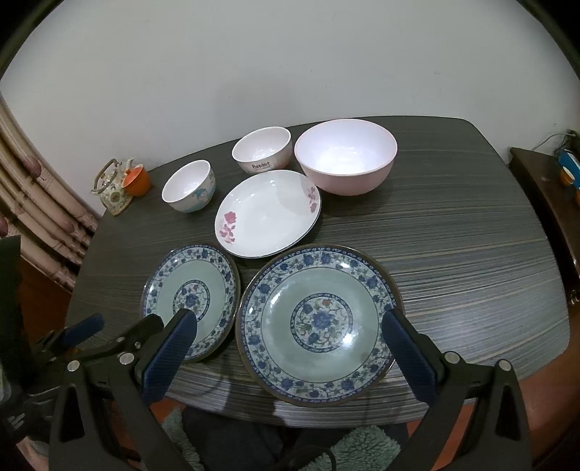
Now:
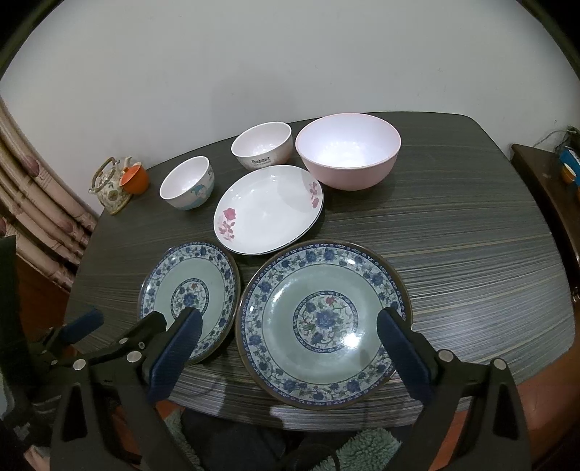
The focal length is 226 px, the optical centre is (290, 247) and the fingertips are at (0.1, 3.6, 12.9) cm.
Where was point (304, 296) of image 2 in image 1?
[302, 298]
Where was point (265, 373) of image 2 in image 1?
[264, 372]
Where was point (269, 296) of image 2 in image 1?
[268, 298]
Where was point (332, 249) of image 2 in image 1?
[329, 253]
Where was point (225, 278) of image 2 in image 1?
[226, 280]
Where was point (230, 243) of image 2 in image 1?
[230, 246]
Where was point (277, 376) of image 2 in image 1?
[275, 375]
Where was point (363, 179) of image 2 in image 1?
[360, 185]
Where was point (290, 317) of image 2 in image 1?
[288, 318]
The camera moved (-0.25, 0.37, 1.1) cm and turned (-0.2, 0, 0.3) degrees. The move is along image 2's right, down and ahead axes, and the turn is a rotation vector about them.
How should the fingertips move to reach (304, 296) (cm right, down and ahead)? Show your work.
In image 1: (302, 298)
Lens distortion: small
Without the rotation = (302, 298) rotated by (0.2, 0, -0.3) degrees = (302, 297)
Disparity in x = 302 - 304 = -2 px, too small to triangulate
Depth by eye ≈ 26.4 cm
Right of the camera = (x - centre x) × depth / focal length = (304 - 290) × 26.4 / 226 = 1.6 cm
Down from the camera = (y - centre y) × depth / focal length = (296 - 247) × 26.4 / 226 = 5.7 cm
From the fingertips = (right, down, depth) - fingertips = (1.6, 5.7, 26.4) - (0.1, 3.6, 12.9) = (1.5, 2.1, 13.5) cm
Between the fingers? no
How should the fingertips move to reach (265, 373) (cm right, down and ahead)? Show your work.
In image 1: (264, 372)
Lens distortion: too large to triangulate
Depth by eye ≈ 21.5 cm
Right of the camera ≈ -2.7 cm
Down from the camera ≈ 13.6 cm
From the fingertips = (right, down, depth) - fingertips = (-2.7, 13.6, 21.5) - (0.1, 3.6, 12.9) = (-2.8, 10.0, 8.6) cm
Between the fingers? no
